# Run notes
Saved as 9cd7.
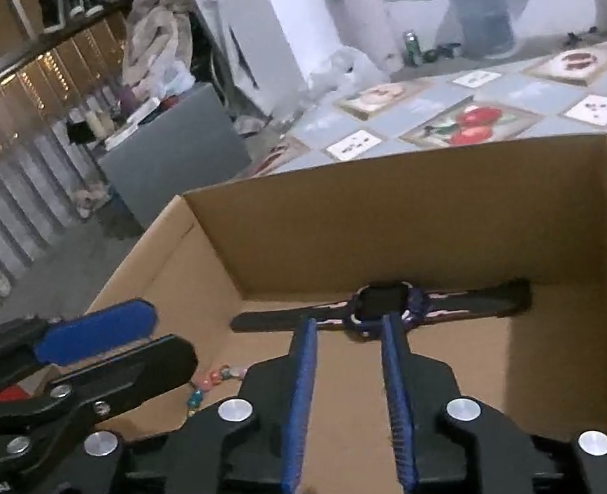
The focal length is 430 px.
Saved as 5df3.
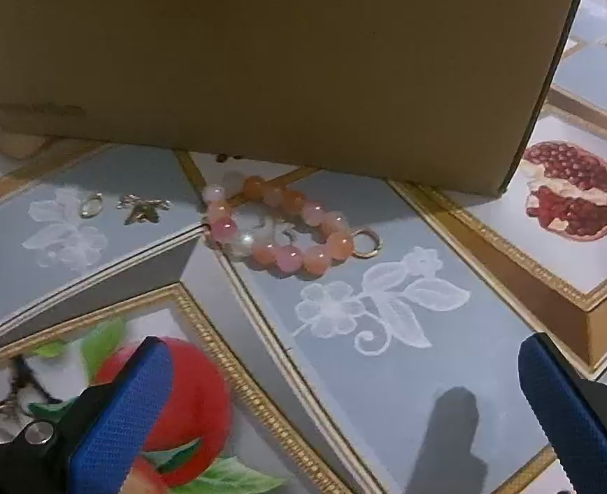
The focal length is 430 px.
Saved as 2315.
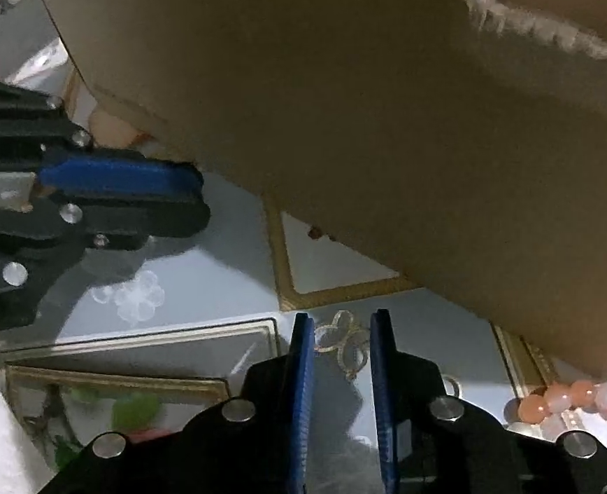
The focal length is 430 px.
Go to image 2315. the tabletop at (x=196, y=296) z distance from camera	159 mm
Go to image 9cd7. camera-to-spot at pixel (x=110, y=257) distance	1753 mm
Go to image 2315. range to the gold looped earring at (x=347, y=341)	143 mm
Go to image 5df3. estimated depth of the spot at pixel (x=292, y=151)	172 mm
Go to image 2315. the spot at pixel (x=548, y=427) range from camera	116 mm
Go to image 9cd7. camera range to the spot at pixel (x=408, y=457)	70 mm
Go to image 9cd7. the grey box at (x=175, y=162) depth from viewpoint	1590 mm
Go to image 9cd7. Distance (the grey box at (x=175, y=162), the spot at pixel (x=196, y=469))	1638 mm
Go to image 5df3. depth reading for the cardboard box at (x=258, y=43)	133 mm
